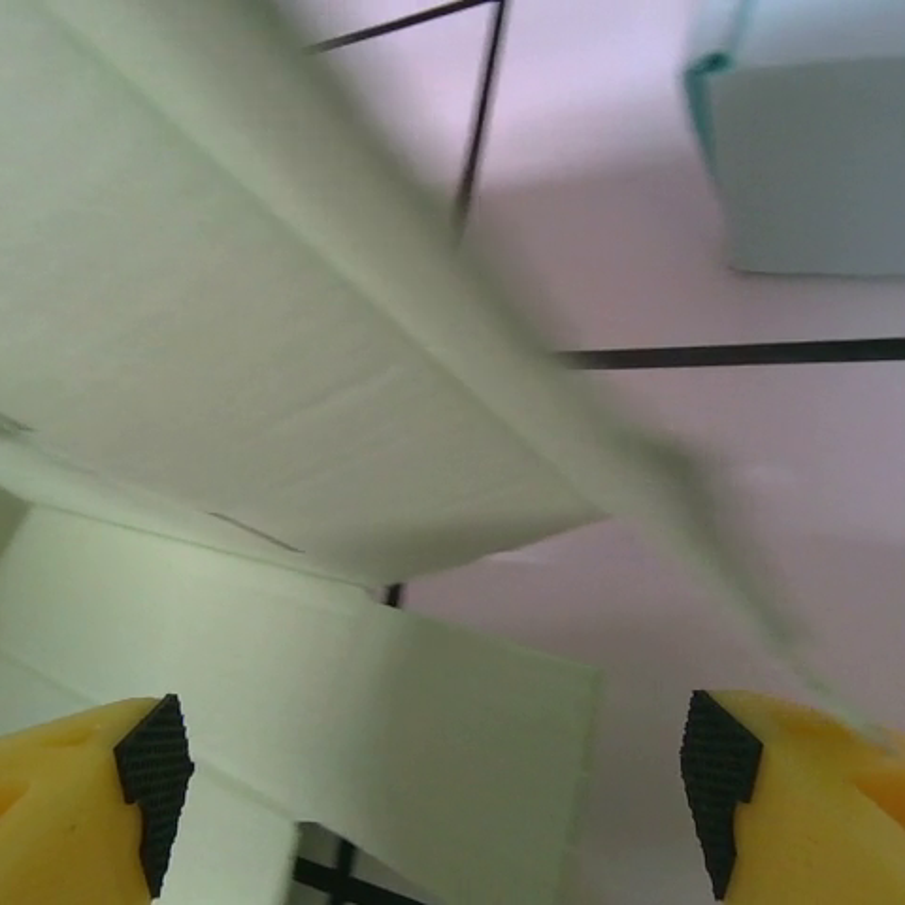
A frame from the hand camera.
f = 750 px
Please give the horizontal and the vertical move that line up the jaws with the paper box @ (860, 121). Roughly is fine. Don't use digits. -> Right by six centimetres, then up by seven centimetres
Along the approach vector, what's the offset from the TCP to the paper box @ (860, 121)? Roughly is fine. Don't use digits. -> Four centimetres
